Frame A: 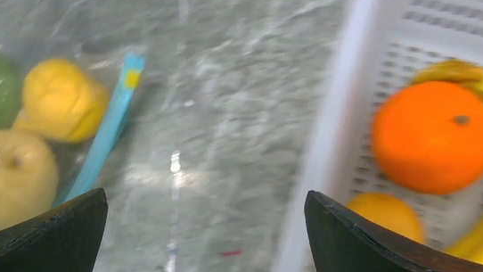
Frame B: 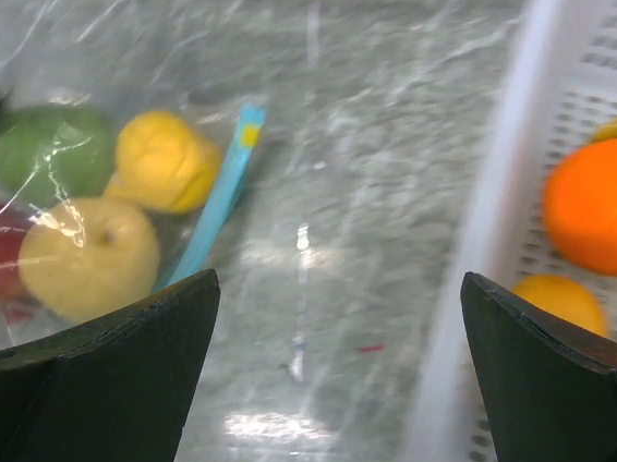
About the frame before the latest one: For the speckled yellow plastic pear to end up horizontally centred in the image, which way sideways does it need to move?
right
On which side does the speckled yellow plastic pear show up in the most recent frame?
left
